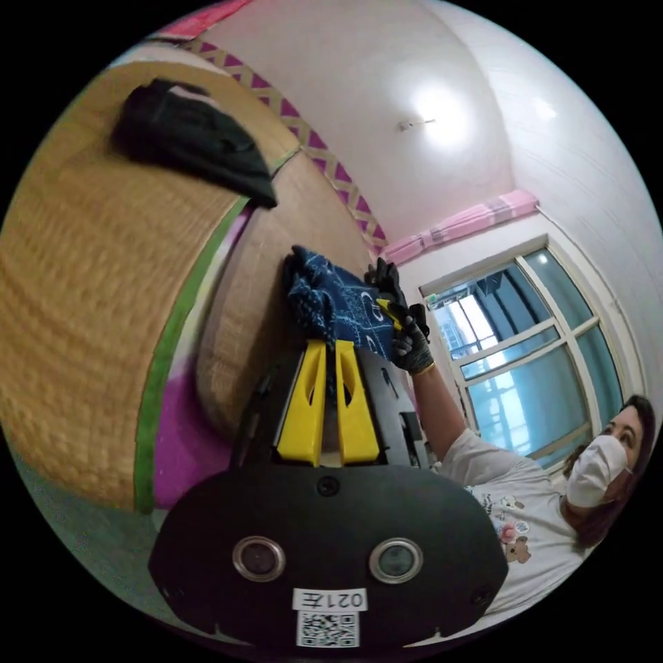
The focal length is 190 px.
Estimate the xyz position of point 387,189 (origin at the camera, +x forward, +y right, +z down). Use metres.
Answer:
(1.614, 0.530, -1.521)

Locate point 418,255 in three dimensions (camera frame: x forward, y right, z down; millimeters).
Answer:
(1993, 946, -937)

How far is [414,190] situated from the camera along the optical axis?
5.220 ft

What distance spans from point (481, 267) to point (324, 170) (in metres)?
1.87

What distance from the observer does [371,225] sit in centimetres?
199.3

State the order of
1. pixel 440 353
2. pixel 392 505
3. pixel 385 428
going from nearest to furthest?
pixel 392 505
pixel 385 428
pixel 440 353

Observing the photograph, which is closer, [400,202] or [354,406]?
[354,406]

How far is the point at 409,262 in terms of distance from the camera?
6.713ft

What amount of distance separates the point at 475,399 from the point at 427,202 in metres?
2.08

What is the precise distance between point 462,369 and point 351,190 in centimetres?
205.7

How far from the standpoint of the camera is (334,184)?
1.57 m

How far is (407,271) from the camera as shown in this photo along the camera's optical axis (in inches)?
79.82

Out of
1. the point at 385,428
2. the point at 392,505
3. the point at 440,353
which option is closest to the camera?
the point at 392,505

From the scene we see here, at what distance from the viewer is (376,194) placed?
5.467 ft

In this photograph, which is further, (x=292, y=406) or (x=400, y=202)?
(x=400, y=202)

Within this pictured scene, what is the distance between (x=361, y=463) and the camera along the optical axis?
0.06 metres

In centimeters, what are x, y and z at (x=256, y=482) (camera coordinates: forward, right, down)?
(4.5, -2.3, 4.3)

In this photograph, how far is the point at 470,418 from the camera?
135.5 cm

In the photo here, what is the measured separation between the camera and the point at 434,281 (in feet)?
5.95

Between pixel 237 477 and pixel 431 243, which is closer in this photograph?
pixel 237 477

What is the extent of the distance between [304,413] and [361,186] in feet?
7.20

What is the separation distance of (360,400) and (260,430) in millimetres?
44

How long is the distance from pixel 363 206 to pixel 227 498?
2.30 m
